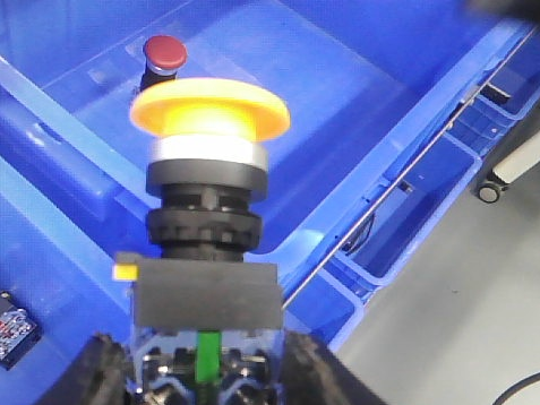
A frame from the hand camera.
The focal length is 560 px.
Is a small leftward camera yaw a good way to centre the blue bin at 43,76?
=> Yes
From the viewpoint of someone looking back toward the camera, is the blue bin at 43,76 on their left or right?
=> Right
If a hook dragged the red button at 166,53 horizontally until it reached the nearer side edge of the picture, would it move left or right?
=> Left
